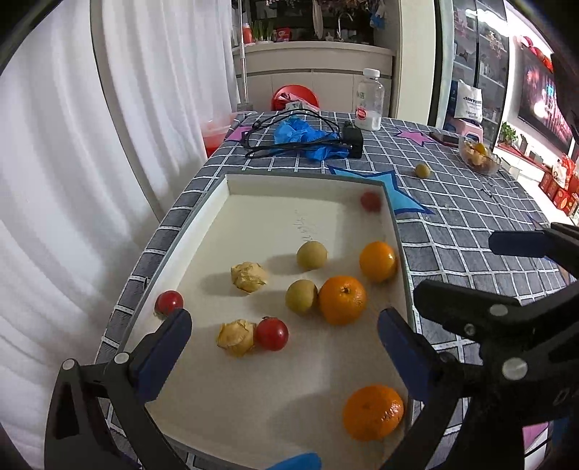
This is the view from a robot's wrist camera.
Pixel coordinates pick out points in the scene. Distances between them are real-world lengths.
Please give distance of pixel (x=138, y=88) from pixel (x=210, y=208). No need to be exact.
59 cm.
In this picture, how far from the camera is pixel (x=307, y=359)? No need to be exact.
15 cm.
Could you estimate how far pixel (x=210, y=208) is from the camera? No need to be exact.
26 cm.
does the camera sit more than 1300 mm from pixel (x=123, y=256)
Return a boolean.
False
